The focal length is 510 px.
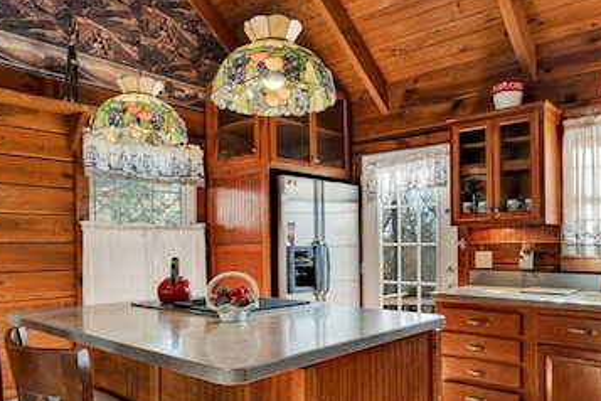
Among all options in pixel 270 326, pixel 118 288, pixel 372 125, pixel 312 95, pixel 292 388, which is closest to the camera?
pixel 292 388

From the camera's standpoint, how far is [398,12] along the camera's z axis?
3.83 metres

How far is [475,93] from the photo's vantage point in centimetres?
386

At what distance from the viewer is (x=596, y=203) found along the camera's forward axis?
3.16 meters

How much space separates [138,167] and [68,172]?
18.9 inches

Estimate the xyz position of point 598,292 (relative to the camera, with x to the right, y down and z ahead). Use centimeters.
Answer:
(189, 58, 308)

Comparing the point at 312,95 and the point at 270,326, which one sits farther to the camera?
the point at 312,95

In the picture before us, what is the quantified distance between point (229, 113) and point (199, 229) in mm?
991

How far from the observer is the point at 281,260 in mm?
3864

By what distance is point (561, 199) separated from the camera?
130 inches

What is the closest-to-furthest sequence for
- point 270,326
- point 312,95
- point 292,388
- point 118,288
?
point 292,388 → point 270,326 → point 312,95 → point 118,288

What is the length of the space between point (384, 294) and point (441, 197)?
96 cm

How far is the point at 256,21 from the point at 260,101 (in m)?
0.34

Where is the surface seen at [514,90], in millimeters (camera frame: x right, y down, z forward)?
(1425, -722, 3383)

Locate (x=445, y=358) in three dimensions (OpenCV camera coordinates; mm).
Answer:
(928, 1011, 3132)

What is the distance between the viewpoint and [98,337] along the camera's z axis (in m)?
1.61

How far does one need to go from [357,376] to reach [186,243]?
9.40 ft

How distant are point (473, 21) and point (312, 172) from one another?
1.64m

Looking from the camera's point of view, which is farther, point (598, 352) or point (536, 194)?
point (536, 194)

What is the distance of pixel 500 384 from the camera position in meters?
2.88

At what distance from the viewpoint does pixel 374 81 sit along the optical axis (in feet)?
14.0

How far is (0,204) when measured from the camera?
332 cm

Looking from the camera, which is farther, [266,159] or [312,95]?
[266,159]
